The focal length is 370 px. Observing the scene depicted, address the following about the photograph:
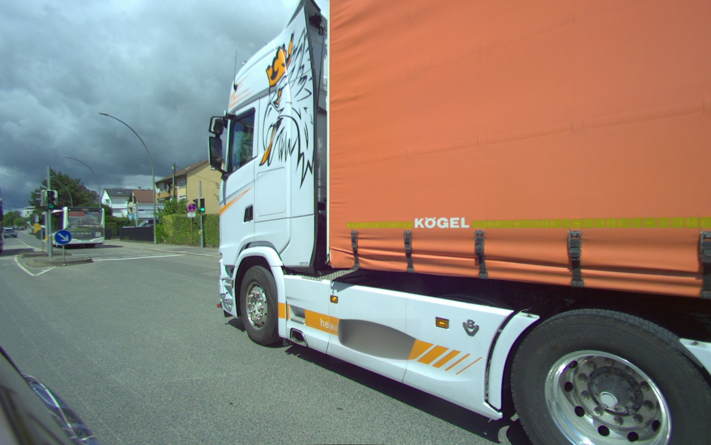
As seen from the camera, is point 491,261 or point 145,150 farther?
point 145,150

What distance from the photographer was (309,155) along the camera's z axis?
150 inches

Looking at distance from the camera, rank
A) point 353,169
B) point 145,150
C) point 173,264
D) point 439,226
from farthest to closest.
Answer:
point 145,150, point 173,264, point 353,169, point 439,226

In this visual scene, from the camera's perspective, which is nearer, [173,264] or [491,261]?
[491,261]

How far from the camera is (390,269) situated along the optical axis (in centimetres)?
461

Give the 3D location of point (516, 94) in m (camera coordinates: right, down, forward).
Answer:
(1.02, -0.76, 2.26)

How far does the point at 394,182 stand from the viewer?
182 inches

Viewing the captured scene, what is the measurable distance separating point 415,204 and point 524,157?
2727 millimetres

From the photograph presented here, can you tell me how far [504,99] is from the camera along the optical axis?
2.30m

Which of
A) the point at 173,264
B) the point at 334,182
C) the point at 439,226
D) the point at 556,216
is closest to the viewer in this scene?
the point at 556,216

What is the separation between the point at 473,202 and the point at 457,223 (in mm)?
389

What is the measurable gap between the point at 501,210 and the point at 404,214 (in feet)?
8.13

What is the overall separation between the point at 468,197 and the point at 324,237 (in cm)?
160

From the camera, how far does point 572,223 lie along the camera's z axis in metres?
1.99

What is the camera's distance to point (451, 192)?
2.96 metres

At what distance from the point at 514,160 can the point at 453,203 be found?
73 centimetres

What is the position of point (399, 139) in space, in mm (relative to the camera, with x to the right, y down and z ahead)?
(644, -1029, 4784)

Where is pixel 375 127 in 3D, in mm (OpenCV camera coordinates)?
(207, -737, 2974)

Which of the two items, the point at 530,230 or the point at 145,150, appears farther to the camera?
the point at 145,150

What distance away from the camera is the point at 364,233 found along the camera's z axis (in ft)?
9.90

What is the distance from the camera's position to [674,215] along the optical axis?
5.65 feet

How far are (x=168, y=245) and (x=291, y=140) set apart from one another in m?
27.9

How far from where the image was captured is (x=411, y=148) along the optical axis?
193 inches
